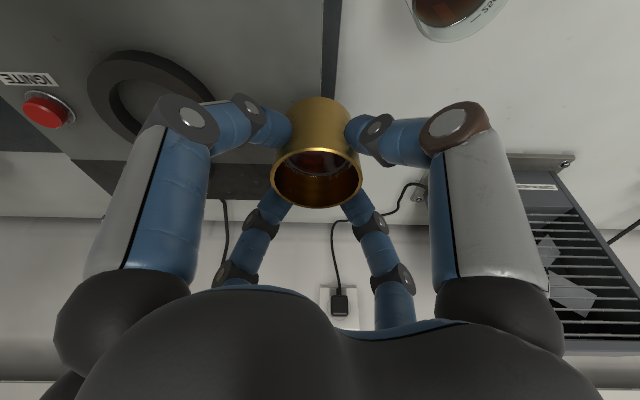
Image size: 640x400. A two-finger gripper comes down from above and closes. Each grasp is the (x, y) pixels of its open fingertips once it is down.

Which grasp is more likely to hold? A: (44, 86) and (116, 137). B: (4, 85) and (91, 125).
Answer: B

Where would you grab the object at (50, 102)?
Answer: [[12, 82], [83, 127]]

